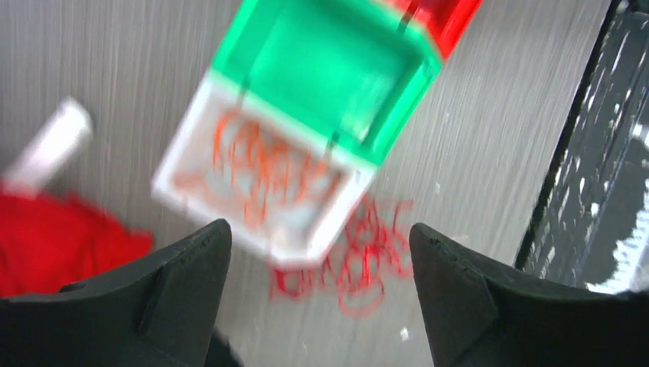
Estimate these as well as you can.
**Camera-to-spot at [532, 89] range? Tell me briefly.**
Approximately 351 mm.

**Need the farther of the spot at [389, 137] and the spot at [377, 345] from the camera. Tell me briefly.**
I'd go with the spot at [377, 345].

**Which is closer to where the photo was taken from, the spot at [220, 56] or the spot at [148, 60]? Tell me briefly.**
It looks like the spot at [220, 56] is nearer.

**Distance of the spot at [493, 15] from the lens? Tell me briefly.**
Its depth is about 337 mm.

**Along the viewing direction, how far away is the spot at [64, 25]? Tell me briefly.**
I'd estimate 347 mm.

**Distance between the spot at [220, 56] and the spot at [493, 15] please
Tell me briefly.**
Roughly 276 mm in a straight line.

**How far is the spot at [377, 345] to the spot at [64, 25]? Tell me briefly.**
Straight line: 513 mm.

